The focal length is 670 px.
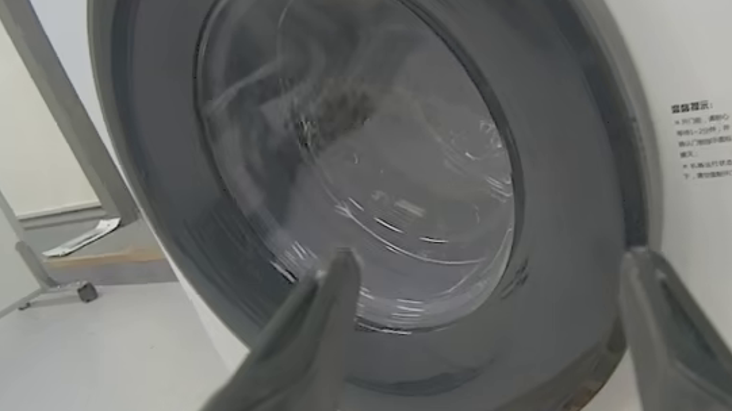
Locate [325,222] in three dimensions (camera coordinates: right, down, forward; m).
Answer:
(-0.036, 0.015, 0.630)

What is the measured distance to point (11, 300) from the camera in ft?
7.86

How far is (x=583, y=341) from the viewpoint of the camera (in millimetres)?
424

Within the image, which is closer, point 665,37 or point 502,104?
point 665,37

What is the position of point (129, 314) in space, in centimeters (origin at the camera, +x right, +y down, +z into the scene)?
(-63.0, 29.4, 198.0)

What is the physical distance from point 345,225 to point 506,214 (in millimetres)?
182

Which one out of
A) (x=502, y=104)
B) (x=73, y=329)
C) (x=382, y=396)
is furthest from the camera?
(x=73, y=329)

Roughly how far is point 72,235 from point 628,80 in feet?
8.39

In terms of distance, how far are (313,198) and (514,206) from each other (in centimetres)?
24.0

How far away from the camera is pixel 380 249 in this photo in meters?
0.60

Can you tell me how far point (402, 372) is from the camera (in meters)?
0.57

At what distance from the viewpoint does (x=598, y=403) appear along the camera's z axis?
0.50m

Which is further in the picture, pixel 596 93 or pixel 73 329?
pixel 73 329

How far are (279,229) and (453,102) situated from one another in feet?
0.87

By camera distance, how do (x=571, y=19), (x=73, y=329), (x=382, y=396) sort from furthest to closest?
1. (x=73, y=329)
2. (x=382, y=396)
3. (x=571, y=19)

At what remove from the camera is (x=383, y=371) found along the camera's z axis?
584 millimetres

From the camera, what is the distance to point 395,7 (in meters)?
0.44

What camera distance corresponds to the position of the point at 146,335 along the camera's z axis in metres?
1.79

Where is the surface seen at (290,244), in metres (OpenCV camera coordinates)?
(-0.069, 0.036, 0.656)

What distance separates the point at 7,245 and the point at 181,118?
203.7 cm

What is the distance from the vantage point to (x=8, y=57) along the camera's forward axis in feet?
7.93

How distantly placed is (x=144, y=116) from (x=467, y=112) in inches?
12.40

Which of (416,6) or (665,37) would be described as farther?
(416,6)
